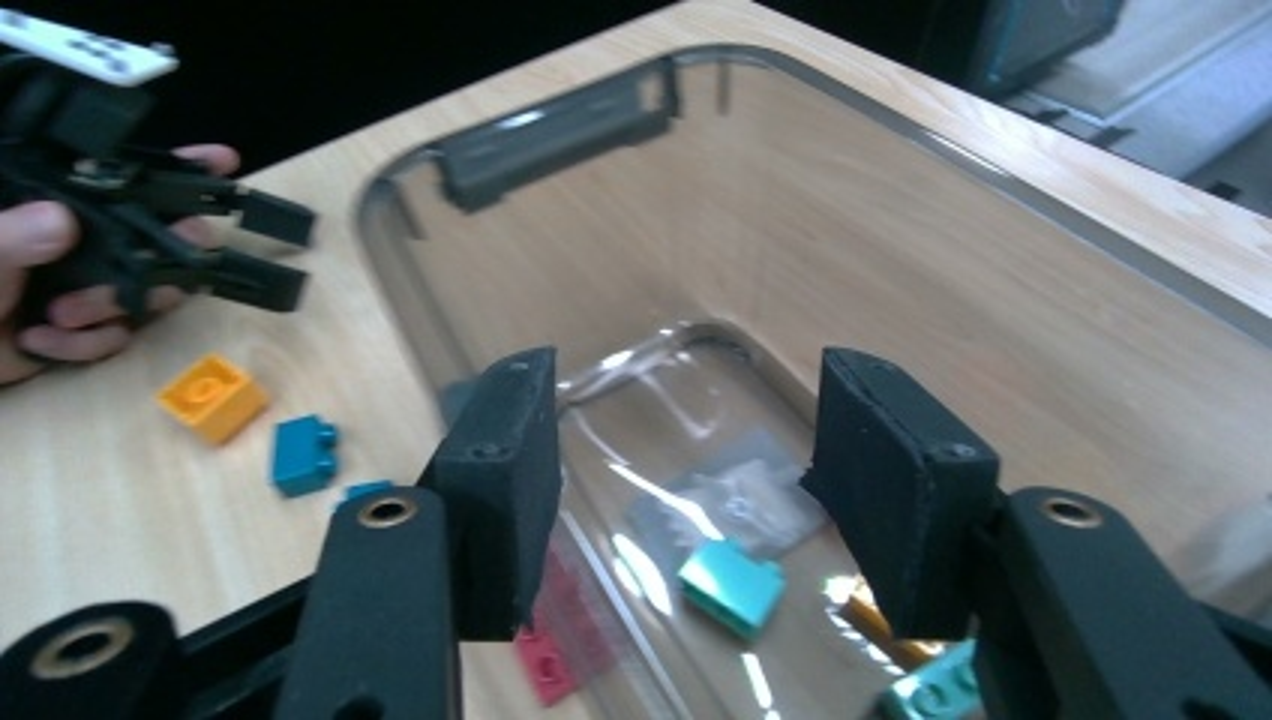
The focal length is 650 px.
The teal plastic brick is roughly 32 mm across.
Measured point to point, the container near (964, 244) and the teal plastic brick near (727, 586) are 137 mm apart.
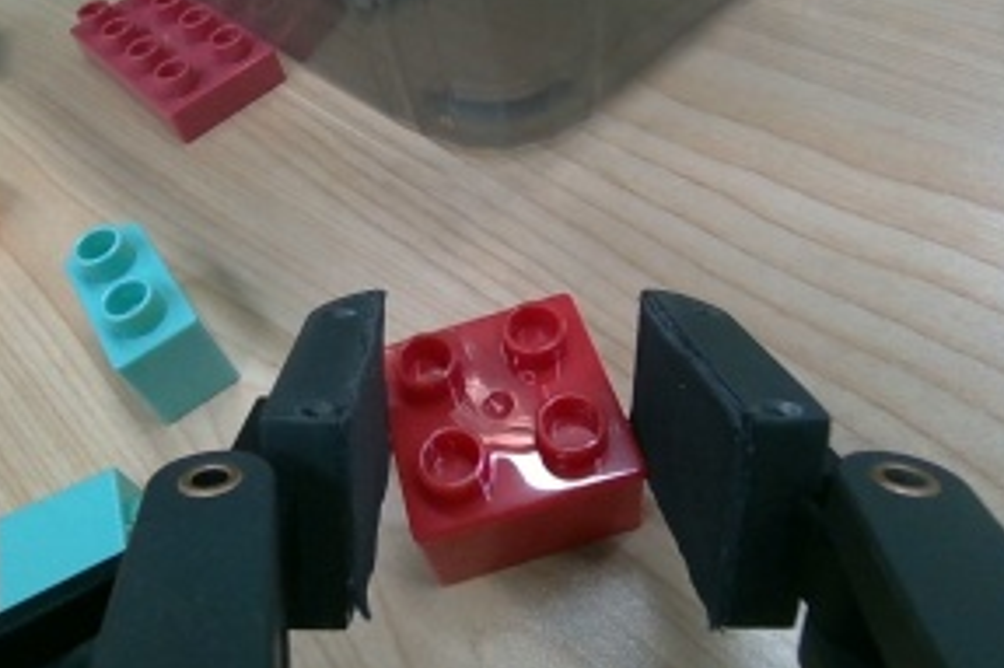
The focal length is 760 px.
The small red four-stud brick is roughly 28 mm across.
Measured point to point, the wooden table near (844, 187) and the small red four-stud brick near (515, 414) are 91 mm apart.
